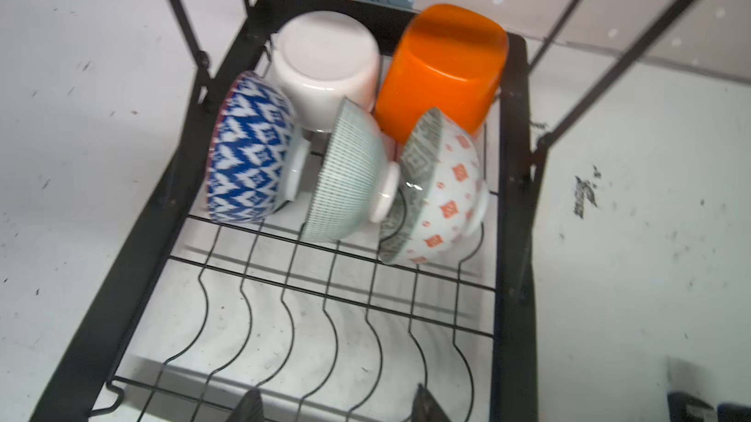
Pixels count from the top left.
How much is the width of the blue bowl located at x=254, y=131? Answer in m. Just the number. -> 0.051
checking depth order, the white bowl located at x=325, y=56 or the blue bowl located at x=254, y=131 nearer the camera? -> blue bowl
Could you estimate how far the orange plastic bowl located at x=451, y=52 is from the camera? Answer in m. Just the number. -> 0.256
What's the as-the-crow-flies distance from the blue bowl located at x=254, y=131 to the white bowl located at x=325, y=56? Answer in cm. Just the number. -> 12.6
